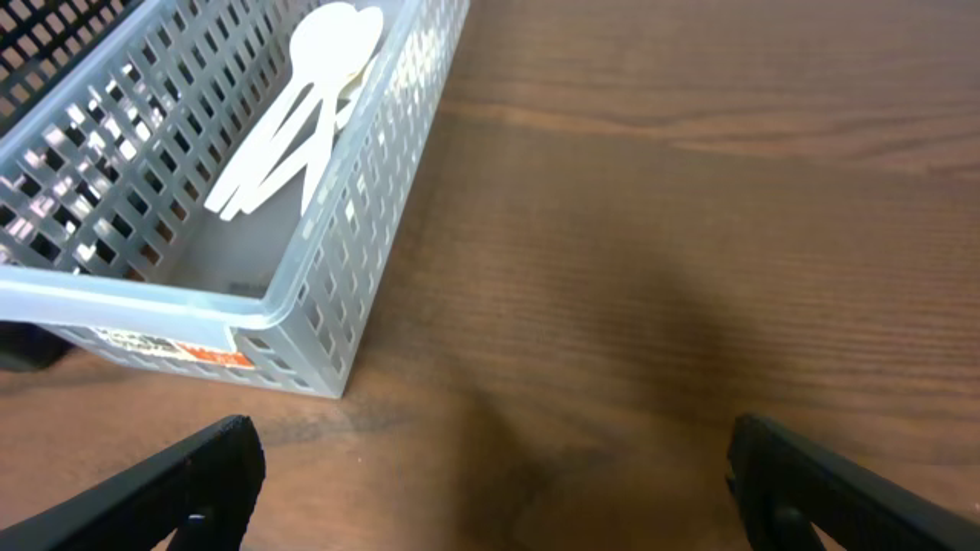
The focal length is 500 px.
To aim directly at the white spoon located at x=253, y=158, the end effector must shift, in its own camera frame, up.
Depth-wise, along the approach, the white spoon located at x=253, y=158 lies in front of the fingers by 20.3 centimetres.
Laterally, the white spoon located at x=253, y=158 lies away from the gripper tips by 13.0 centimetres to the left.
